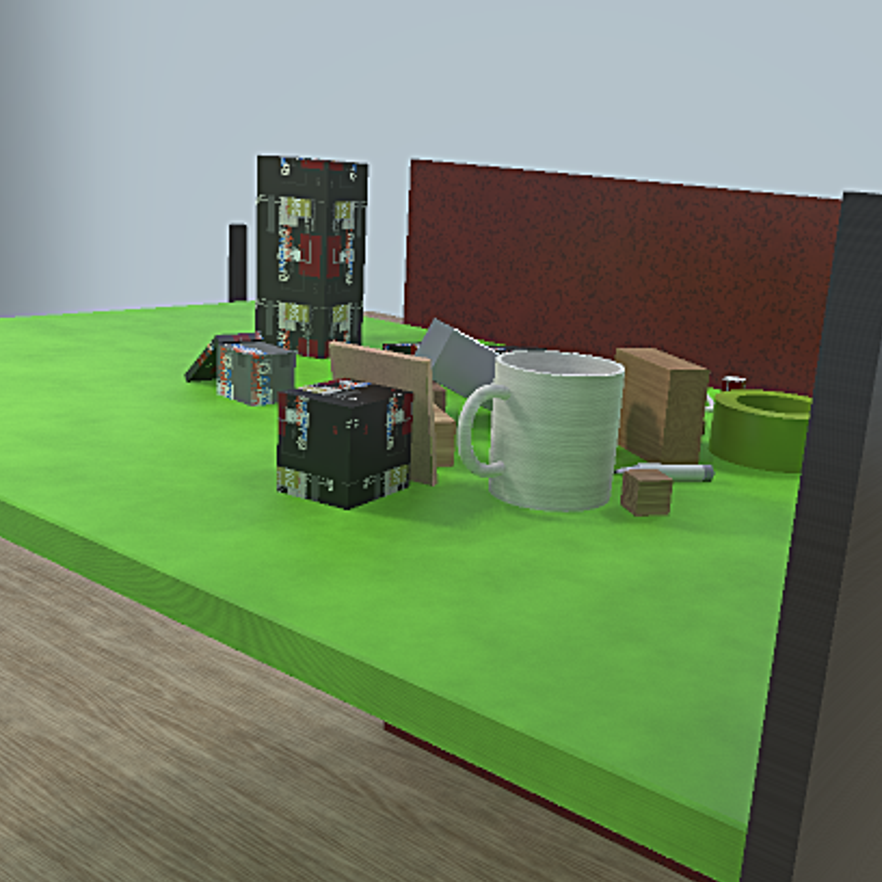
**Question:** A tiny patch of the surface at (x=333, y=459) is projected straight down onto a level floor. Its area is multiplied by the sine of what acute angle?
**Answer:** 0 deg.

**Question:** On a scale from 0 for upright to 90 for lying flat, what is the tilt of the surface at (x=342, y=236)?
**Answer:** 0 deg.

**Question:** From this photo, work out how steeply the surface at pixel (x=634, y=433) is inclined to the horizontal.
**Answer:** 90 deg.

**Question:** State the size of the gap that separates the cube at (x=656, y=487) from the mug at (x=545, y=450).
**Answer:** 9 mm.

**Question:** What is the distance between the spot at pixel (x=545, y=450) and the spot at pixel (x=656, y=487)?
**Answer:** 85 mm.

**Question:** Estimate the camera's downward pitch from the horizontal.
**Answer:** 15 deg.

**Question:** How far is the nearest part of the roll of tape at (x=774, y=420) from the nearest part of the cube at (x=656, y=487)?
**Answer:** 157 mm.

